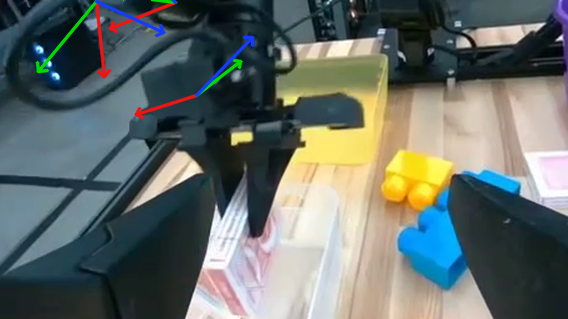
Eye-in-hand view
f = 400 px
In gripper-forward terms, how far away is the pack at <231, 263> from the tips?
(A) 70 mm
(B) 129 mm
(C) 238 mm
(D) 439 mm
B
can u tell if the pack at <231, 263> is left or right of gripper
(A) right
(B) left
B
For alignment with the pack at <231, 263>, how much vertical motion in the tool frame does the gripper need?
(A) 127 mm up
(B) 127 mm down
B
